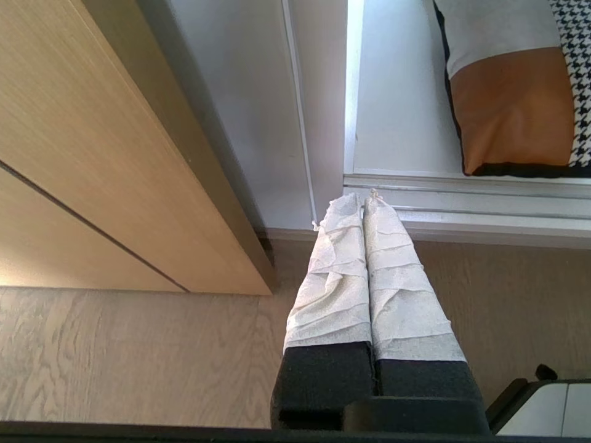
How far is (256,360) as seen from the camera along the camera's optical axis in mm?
689

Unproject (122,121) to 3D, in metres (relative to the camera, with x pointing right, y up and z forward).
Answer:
(-0.115, 0.066, 0.275)

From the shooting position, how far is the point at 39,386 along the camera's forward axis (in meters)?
0.70

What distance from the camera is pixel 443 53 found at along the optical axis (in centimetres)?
84.5

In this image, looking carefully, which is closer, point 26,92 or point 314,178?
point 26,92

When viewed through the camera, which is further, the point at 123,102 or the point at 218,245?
the point at 218,245

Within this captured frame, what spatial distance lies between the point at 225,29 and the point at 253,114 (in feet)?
0.35

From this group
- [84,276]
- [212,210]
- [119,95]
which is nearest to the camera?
[119,95]

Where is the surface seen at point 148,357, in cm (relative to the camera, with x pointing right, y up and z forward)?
(-25.2, -23.5, 70.5)

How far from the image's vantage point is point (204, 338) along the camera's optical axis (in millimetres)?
710

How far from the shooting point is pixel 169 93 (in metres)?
0.28

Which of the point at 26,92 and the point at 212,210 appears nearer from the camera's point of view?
the point at 26,92

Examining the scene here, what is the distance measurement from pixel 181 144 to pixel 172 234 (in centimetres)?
17.9

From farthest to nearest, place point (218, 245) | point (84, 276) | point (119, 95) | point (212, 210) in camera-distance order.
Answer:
point (84, 276), point (218, 245), point (212, 210), point (119, 95)

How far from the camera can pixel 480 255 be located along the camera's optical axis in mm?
737

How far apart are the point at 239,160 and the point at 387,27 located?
23.14 inches

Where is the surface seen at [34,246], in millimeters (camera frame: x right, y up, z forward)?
(-333, -32, 533)

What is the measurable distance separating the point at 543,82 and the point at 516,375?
0.49m

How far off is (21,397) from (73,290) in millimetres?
189

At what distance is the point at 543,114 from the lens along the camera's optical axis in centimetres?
62.2

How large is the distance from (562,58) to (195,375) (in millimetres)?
817

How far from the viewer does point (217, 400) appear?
0.67 meters

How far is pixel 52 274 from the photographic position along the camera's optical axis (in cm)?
66.4
